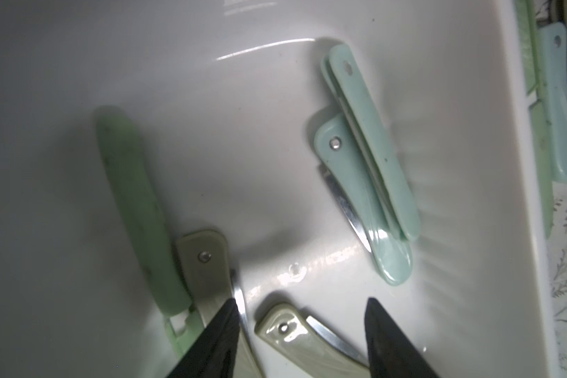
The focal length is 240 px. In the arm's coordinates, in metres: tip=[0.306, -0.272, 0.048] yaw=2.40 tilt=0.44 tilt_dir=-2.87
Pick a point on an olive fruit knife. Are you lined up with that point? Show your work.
Olive fruit knife: at (291, 334)
Going straight down, the gripper lands at: (284, 268)
Gap right in the image ~ 0.003 m
Gap up in the image ~ -0.034 m
Image right, in the arm's axes = (cos(yaw), sin(yaw)) = (cos(2.40), sin(2.40)) = (-0.737, 0.675)
Image up, in the arm's axes = (-sin(yaw), cos(yaw)) = (-0.675, -0.737)
Move = gap right * image right + gap up * image up = 0.003 * (-0.737, 0.675) + (-0.034) * (-0.675, -0.737) = (0.021, 0.027) m
Target = tip + move = (0.306, -0.272) + (0.021, 0.027) = (0.327, -0.245) m
Length of the move = sqrt(0.021**2 + 0.027**2) = 0.034 m
Lined up (within 0.02 m)? 0.034 >= 0.02, so no
